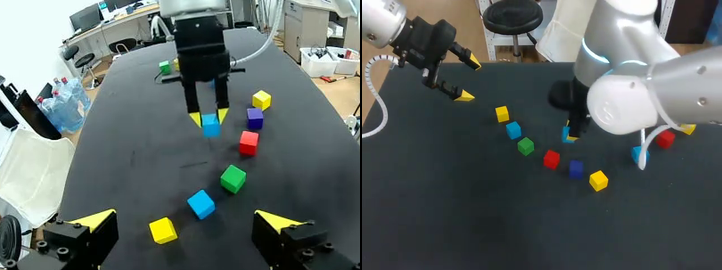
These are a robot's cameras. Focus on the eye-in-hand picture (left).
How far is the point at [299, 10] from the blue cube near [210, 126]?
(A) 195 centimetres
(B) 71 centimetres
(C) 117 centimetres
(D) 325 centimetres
(A) 195 centimetres
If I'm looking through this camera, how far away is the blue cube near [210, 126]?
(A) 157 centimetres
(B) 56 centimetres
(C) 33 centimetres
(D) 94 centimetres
(C) 33 centimetres
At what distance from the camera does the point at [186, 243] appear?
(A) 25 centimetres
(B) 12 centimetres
(A) 25 centimetres
